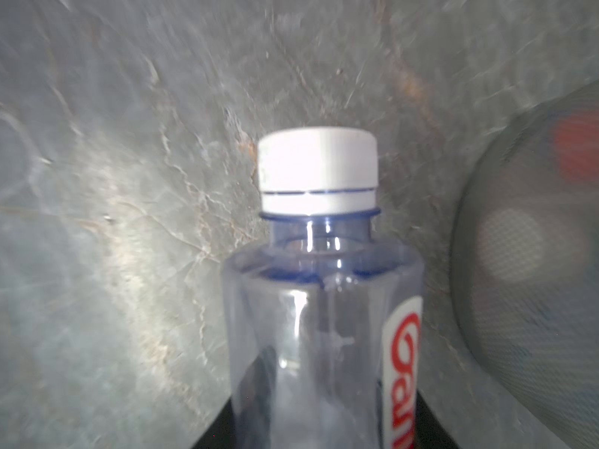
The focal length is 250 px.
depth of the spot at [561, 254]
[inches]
Its depth is about 3.8 inches.
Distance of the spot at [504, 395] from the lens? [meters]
Maybe 0.179 meters.
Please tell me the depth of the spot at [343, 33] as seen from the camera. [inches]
Looks like 5.5 inches.
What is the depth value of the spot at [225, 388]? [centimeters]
It's 15.1 centimeters away.
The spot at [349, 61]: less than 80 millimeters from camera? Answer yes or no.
no
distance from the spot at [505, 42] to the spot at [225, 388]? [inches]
Roughly 10.6 inches.
